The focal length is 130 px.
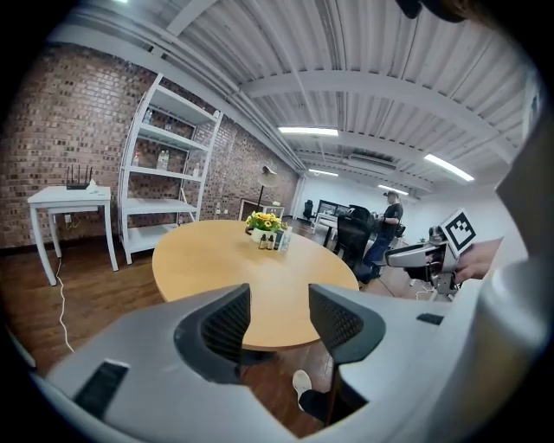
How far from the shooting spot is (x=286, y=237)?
71.1 cm

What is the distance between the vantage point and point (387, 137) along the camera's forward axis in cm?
219.6

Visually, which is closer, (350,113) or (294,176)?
(350,113)

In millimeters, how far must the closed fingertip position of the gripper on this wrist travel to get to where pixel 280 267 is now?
466

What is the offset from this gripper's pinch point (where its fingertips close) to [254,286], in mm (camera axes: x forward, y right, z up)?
(280, -88, -171)

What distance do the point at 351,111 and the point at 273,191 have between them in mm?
3432

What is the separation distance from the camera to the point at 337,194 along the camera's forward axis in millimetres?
5281

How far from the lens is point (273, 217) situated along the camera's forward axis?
749 millimetres

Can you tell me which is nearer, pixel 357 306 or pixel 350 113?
pixel 357 306

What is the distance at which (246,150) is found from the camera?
2.96 metres

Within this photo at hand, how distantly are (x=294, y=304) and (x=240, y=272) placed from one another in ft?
0.72

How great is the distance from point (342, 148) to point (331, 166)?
4.914 ft

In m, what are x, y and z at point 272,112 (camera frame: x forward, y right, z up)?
(2.660, -0.179, 2.559)

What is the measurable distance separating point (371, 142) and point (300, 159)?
2923 millimetres

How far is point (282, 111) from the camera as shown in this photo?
255.0cm

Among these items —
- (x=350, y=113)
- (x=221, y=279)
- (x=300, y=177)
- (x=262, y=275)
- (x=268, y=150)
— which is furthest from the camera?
(x=300, y=177)

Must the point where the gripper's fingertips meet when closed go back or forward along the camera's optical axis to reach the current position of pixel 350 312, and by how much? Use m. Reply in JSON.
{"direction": "back", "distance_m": 0.043}

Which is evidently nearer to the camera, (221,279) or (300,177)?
(221,279)

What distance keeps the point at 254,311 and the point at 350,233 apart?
129.8cm

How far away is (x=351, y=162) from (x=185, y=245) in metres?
4.53

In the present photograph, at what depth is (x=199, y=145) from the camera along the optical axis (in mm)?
1396

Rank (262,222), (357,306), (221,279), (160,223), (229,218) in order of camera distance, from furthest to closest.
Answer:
1. (229,218)
2. (160,223)
3. (262,222)
4. (221,279)
5. (357,306)

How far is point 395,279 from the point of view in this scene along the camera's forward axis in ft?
7.01

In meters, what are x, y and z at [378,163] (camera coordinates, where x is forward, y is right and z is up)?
(3.112, 2.878, 1.559)

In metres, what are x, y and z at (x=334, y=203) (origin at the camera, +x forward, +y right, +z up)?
(5.383, 2.370, 0.594)

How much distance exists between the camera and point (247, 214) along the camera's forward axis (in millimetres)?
3736

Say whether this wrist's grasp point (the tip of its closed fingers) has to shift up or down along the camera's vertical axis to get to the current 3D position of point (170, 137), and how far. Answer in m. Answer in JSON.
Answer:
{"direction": "up", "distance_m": 0.920}
